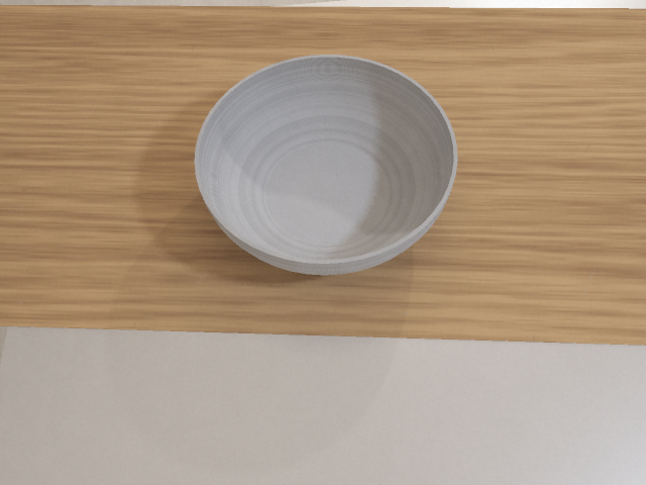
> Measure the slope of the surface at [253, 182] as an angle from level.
Approximately 27°.
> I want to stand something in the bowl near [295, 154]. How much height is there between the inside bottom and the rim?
Approximately 3.7 centimeters.
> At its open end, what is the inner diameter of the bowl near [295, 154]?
Approximately 12.3 centimeters.
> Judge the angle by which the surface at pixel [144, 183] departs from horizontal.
Approximately 0°.
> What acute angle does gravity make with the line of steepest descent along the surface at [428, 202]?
Approximately 42°.
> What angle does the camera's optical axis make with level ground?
Approximately 60°.
